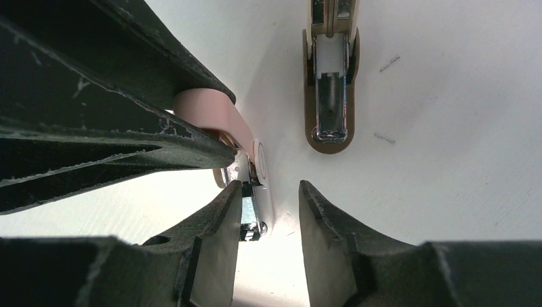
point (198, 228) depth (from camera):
0.084 m.
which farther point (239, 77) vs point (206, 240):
Point (239, 77).
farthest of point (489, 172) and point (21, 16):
Point (489, 172).
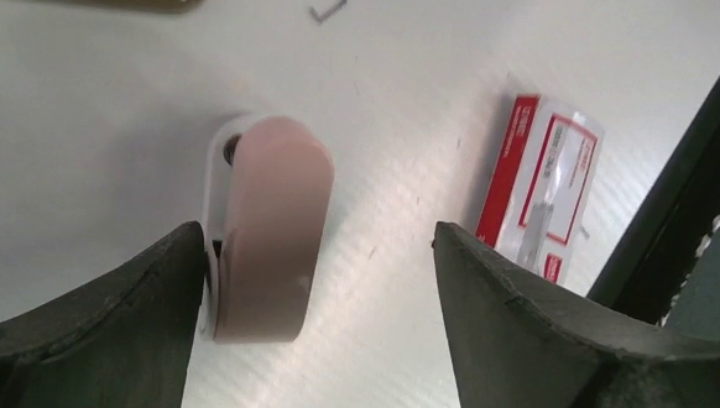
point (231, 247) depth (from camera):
0.128 m.
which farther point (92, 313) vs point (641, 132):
Point (641, 132).
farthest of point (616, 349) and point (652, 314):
Point (652, 314).
